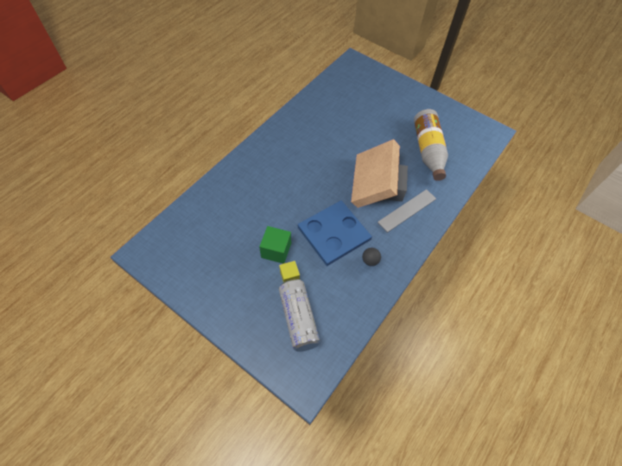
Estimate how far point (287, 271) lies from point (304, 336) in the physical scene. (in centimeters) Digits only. 14.9
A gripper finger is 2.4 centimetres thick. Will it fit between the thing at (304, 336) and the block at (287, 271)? Nope
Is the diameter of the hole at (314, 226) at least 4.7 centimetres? Nope
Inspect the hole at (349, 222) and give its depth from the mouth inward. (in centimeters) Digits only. 1.2
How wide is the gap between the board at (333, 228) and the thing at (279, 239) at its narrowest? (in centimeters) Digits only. 3.4
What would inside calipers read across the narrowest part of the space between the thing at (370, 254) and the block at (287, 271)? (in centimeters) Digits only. 14.2
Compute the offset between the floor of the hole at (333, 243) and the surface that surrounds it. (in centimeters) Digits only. 0.6
